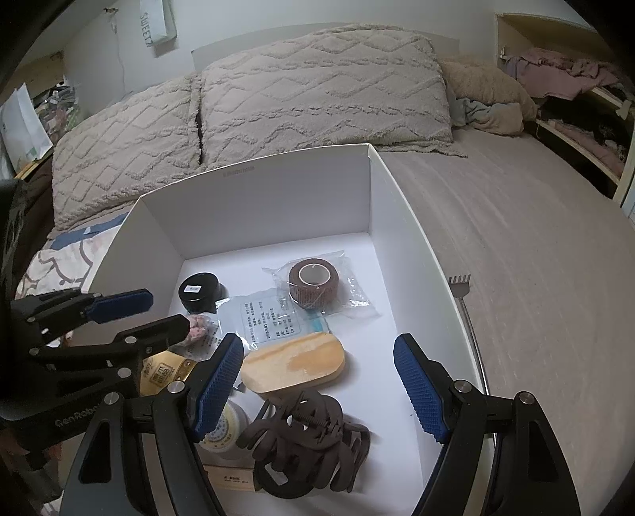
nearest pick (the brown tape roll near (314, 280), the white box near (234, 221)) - The brown tape roll
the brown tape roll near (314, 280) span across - 4.4 cm
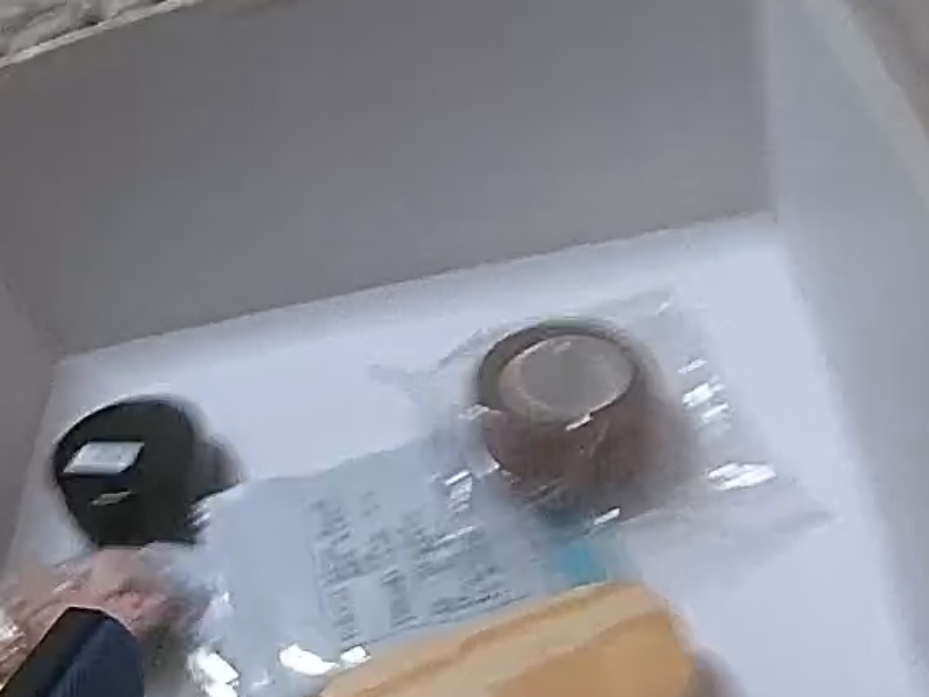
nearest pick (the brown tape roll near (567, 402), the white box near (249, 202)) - The brown tape roll
